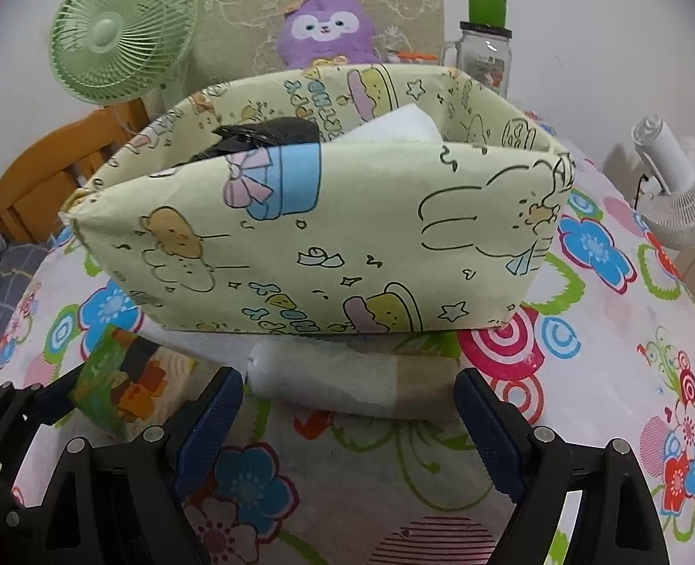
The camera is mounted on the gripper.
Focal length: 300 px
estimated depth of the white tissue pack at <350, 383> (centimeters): 11.8
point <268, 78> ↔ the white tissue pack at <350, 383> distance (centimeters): 20.2
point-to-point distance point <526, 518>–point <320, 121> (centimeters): 23.5
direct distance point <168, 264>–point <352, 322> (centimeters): 8.1
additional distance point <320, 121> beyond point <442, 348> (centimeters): 5.6
